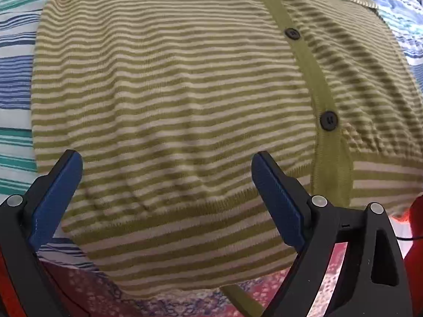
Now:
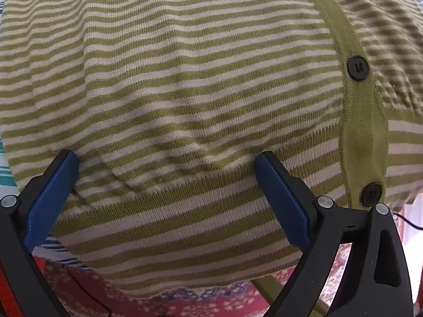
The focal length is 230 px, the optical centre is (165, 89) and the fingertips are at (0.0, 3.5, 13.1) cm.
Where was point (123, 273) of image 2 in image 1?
[130, 276]
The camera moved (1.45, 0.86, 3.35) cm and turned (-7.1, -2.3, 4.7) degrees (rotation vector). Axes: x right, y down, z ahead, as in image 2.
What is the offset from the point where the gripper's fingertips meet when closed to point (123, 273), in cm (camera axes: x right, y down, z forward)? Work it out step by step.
Match in image 1: (130, 276)
Lens distortion: too large to triangulate
Depth by eye ~ 9.4 cm
Right of the camera ~ -2.3 cm
Down from the camera ~ 10.0 cm
Offset = (right, down, depth) - fingertips = (-2.3, 10.0, 9.4) - (0.0, 3.5, 13.1) = (-2.3, 6.5, -3.7) cm
Between the fingers? no
